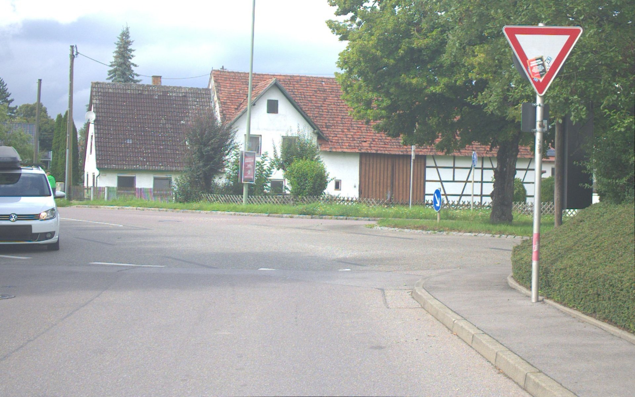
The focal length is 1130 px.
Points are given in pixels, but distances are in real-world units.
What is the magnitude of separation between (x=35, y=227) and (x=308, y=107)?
4707cm

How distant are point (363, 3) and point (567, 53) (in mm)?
18761

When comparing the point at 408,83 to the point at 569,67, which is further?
the point at 408,83

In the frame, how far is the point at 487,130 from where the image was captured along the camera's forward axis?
1223 inches

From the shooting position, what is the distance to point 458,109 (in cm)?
3103

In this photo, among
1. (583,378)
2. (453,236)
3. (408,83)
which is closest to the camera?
(583,378)

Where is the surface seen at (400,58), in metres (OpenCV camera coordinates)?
(2.20, -3.50, 29.22)

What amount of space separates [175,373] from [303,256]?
38.8 ft

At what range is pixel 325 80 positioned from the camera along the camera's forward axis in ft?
236

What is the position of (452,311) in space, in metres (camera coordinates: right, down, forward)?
(1.45, 1.22, 11.95)

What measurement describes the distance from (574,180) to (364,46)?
15075 mm

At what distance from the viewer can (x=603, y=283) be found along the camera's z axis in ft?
34.5

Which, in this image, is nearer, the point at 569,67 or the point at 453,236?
the point at 569,67

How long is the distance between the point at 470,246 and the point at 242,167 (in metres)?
32.1

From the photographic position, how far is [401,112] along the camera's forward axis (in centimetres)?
3006

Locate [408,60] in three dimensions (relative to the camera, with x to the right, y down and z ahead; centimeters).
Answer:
(241, -345, 2935)

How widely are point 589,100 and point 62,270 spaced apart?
8.83 metres

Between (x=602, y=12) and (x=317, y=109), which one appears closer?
(x=602, y=12)

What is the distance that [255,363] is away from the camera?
362 inches

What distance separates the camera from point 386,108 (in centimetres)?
3212

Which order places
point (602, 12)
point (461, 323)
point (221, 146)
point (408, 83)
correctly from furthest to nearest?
point (221, 146) > point (408, 83) > point (602, 12) > point (461, 323)

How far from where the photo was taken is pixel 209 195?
52.5 meters

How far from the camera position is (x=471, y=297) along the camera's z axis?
13.0 meters
